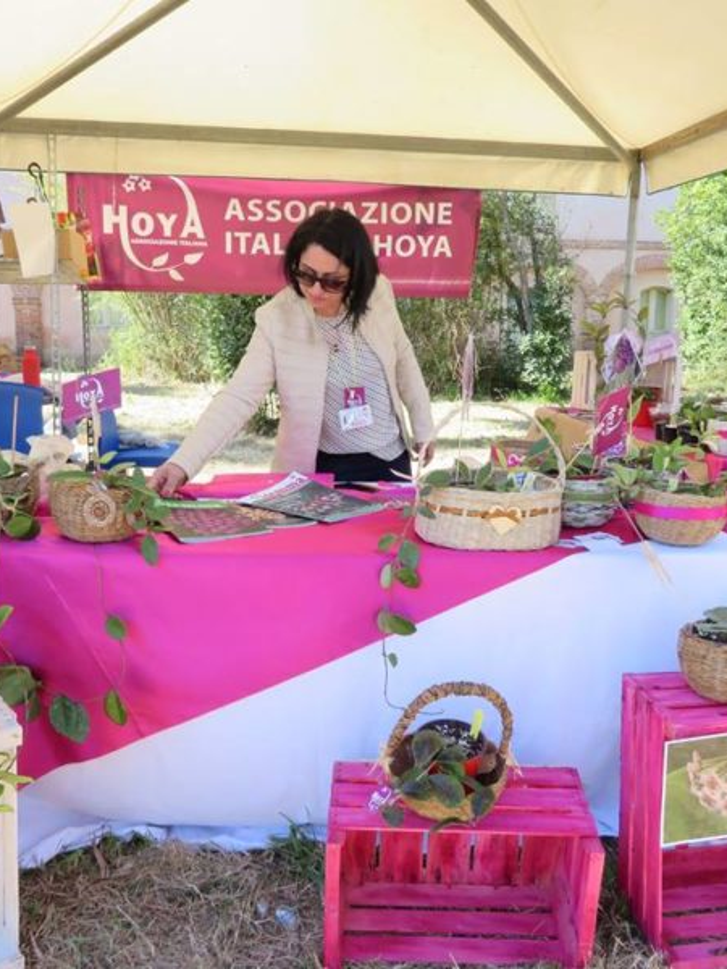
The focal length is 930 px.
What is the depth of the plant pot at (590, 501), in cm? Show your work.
Edges: (561, 505), (619, 505)
True size ≈ 12.7 cm
Size in pixels = 619 − 561 = 58 px
Depth = focal length × true size / size in pixels = 930 × 12.7 / 58 = 203.6 cm
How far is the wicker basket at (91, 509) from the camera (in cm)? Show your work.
Edges: (51, 517), (132, 518)
True size ≈ 16.1 cm
Size in pixels = √((132 − 51)² + (518 − 517)²) = 81 px
Depth = focal length × true size / size in pixels = 930 × 16.1 / 81 = 184.9 cm
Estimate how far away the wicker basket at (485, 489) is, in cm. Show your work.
Edges: (417, 480), (565, 480)
True size ≈ 29.7 cm
Size in pixels = 565 − 417 = 148 px
Depth = focal length × true size / size in pixels = 930 × 29.7 / 148 = 186.6 cm
